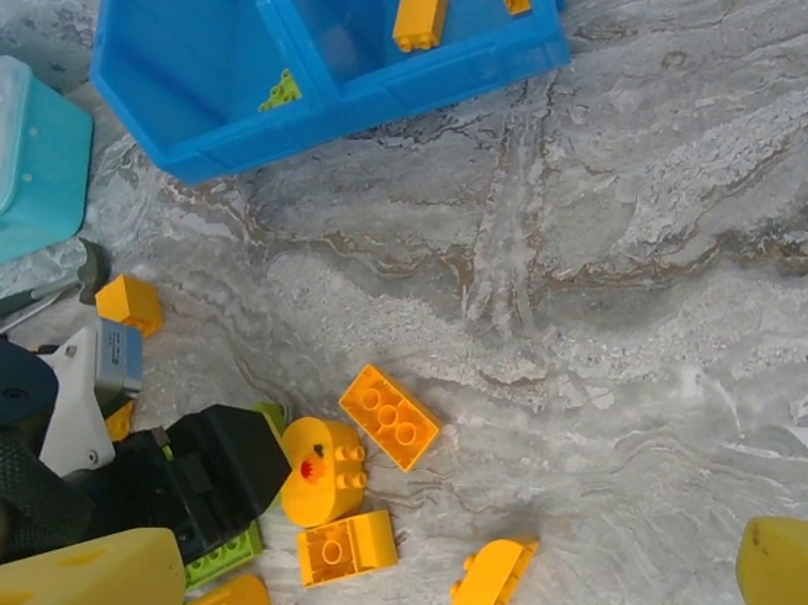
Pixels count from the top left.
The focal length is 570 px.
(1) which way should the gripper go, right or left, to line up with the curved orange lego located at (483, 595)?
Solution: Right.
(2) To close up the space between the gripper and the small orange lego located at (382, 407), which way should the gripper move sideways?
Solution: Left.
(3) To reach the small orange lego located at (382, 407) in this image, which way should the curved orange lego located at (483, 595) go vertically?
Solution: Up.
